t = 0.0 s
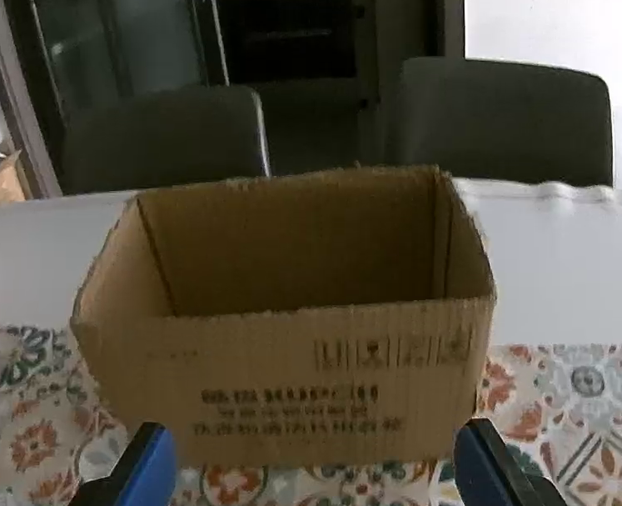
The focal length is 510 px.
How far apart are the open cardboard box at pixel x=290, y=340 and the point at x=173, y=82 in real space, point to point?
~156.1 centimetres
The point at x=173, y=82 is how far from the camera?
Roughly 161.9 centimetres.
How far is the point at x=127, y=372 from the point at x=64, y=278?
Straight line: 36.2 centimetres.
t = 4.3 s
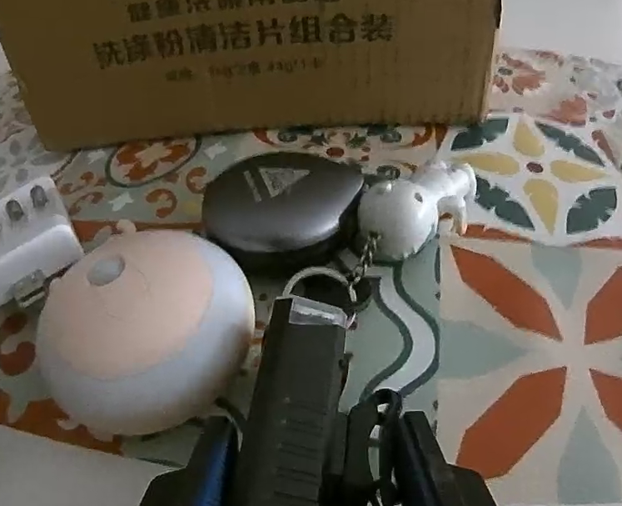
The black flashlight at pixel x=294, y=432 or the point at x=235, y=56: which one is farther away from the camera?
The farther one is the point at x=235, y=56.
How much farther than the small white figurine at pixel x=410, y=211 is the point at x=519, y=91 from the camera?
Approximately 10.1 centimetres.
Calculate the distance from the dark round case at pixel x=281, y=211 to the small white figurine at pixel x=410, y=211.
Somewhere around 4.2 centimetres.
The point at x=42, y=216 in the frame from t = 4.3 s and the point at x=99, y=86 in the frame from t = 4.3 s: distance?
About 6.7 centimetres.
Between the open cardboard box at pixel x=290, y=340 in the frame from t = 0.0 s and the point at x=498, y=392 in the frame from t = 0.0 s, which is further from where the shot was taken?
I think the point at x=498, y=392 in the frame from t = 0.0 s.
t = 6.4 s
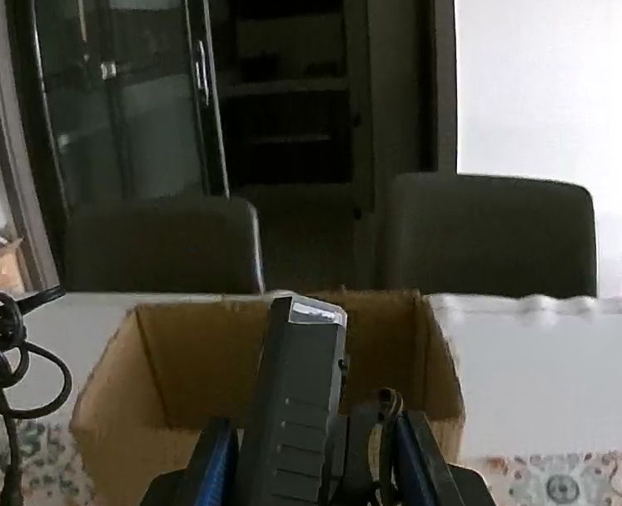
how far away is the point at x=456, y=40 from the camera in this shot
Close to 128.5 centimetres.
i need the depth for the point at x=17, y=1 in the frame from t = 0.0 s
Roughly 144.1 centimetres.
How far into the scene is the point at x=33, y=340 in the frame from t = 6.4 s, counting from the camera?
It's about 65.4 centimetres away.
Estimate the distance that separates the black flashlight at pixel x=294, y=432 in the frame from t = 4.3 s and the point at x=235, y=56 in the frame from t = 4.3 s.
Just about 16.8 centimetres.
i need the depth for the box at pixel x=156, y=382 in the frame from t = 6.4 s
41.5 centimetres from the camera.
